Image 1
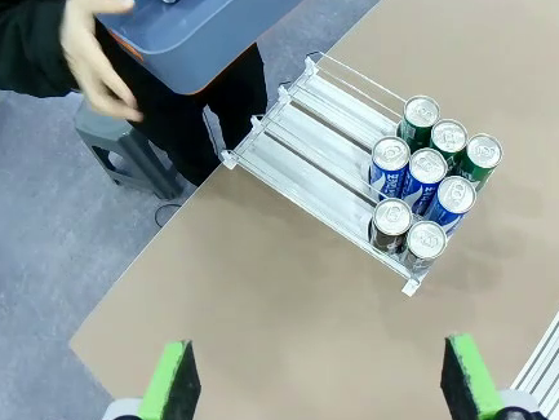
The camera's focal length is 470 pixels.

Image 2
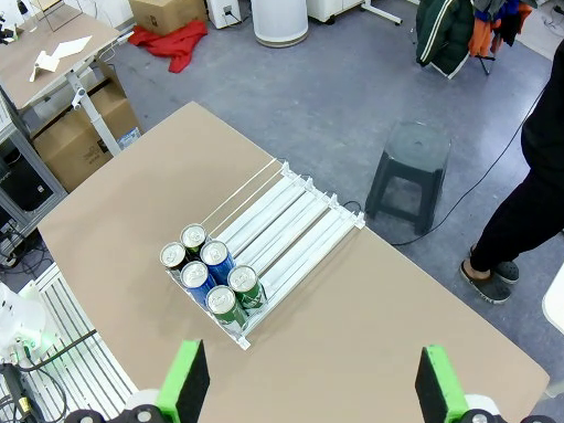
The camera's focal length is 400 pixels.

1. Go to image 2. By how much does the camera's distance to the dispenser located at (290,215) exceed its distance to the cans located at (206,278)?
The dispenser located at (290,215) is farther by 20.6 cm.
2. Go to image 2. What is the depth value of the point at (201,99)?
Maybe 247.8 cm.
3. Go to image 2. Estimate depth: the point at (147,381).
It's roughly 72.6 cm from the lens.
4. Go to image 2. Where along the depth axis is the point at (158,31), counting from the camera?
The camera is 295.7 cm from the point at (158,31).
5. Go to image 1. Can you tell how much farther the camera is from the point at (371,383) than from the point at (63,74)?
The point at (371,383) sits 10.2 cm further back.
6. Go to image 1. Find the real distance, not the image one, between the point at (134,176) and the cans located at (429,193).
approx 137.1 cm
